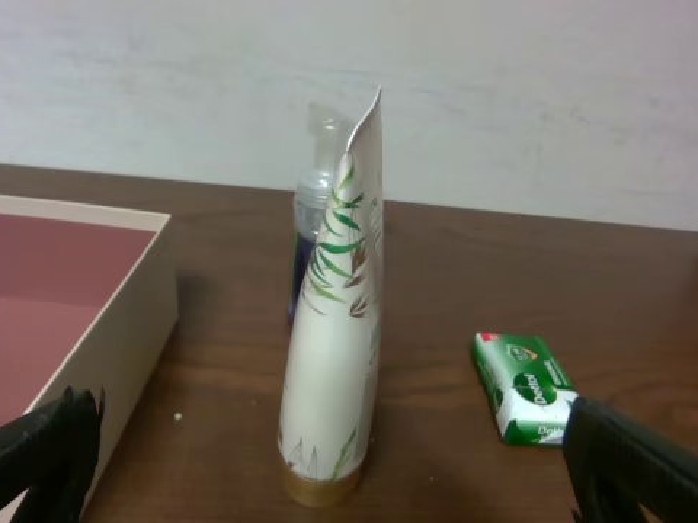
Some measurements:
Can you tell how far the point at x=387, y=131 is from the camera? Estimated at 57.8 centimetres.
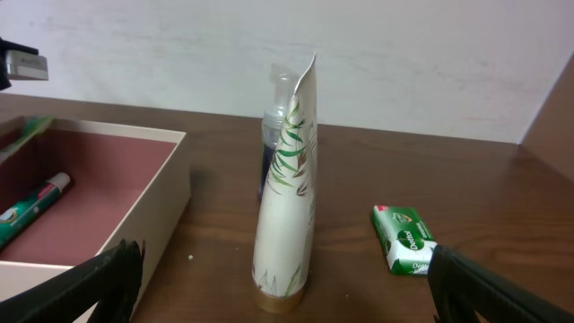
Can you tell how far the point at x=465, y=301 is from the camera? Estimated at 7.8 centimetres.
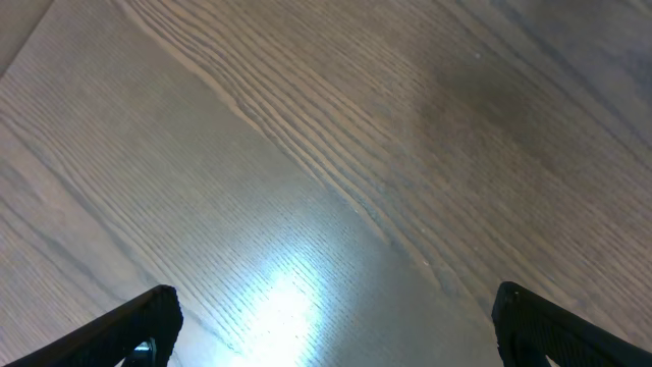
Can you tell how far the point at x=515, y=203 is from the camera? Estimated at 29.5 centimetres.
